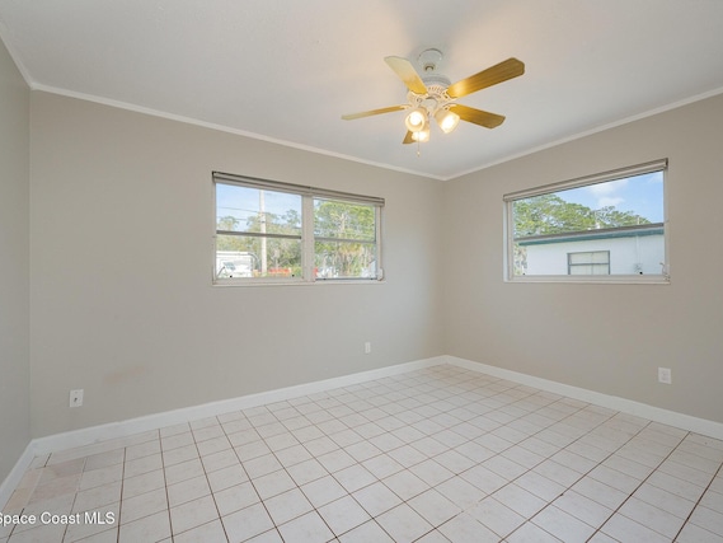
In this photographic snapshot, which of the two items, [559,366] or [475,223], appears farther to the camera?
[475,223]

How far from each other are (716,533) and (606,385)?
60.9 inches

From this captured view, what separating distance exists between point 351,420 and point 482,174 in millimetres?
3233

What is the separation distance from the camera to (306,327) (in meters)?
3.27

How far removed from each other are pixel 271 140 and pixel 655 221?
353 cm

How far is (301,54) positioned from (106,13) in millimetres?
1016

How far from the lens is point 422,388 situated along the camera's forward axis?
11.4 ft

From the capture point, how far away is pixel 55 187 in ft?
7.06

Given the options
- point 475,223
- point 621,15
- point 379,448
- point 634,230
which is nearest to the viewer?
point 621,15

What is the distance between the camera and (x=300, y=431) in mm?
2483

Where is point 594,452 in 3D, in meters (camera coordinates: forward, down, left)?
(2.25, 1.25, -1.59)

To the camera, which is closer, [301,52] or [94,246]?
[301,52]

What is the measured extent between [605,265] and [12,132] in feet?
15.3

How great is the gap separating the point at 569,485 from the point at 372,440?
1224 millimetres

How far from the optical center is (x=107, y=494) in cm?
172

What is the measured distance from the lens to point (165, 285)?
8.33ft

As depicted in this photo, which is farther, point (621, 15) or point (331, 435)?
point (331, 435)

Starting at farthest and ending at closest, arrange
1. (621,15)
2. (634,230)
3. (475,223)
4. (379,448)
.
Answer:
(475,223) > (634,230) > (379,448) > (621,15)

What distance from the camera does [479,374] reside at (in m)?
3.97

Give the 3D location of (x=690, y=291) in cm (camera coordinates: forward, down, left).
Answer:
(258, 16, -255)

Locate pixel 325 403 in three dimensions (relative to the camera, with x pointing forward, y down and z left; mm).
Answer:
(3037, 1278, 354)

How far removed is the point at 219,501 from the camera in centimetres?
169

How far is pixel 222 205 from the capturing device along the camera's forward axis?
289 centimetres
